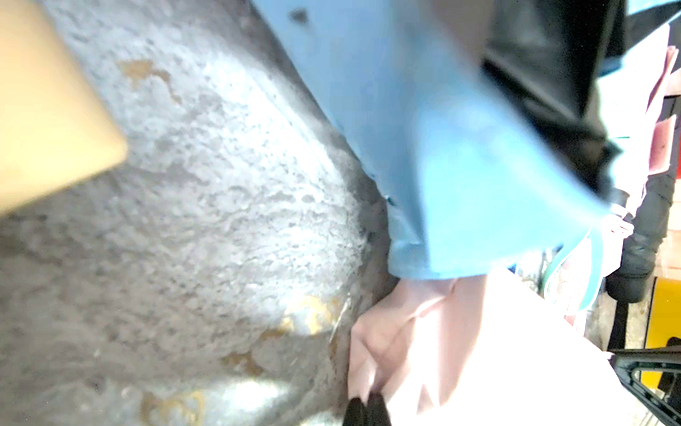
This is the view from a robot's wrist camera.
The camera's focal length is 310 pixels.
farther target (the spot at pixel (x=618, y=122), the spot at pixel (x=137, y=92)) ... spot at pixel (x=618, y=122)
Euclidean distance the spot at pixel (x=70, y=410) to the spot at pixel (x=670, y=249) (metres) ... 0.706
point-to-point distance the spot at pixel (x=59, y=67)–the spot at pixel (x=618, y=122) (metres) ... 0.191
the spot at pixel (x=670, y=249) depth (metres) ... 0.455
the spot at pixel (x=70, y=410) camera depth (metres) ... 0.066
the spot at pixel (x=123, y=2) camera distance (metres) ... 0.071
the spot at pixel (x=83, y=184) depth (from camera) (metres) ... 0.067
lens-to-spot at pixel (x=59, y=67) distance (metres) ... 0.049
